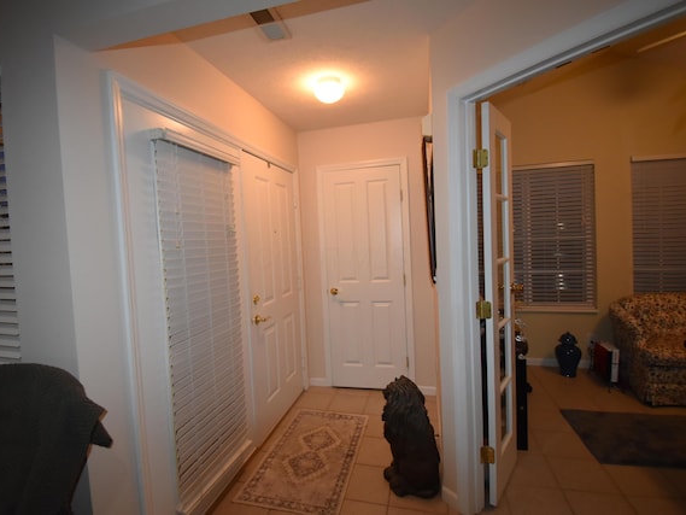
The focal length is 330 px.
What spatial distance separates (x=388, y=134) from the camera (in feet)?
10.0

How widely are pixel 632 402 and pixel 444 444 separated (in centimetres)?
216

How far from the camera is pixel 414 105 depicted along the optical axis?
108 inches

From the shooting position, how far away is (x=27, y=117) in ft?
3.77

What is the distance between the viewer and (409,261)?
3.08 m

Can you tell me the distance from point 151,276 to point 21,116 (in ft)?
2.45

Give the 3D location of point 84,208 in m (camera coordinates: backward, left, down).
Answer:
(-1.19, 0.98, -0.19)

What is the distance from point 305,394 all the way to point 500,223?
2338 mm

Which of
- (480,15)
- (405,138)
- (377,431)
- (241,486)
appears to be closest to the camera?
(480,15)

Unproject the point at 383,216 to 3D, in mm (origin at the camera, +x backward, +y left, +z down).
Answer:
(-3098, -379, -388)

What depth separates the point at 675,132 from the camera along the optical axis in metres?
3.35

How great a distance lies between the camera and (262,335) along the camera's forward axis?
242cm

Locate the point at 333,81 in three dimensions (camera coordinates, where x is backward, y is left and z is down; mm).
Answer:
(-2145, 69, -1159)

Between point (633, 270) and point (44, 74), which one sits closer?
point (44, 74)

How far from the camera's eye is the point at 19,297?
121 centimetres

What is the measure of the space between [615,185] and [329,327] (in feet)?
10.8

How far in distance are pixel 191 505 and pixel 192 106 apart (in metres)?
2.09

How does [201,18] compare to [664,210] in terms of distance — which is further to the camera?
[664,210]

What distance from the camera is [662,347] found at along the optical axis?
2.85 metres

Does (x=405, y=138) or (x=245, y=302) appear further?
(x=405, y=138)

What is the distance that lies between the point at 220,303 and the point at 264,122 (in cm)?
150

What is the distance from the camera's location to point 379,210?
3.10 metres

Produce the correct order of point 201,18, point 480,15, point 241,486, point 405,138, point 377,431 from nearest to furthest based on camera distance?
point 201,18 → point 480,15 → point 241,486 → point 377,431 → point 405,138
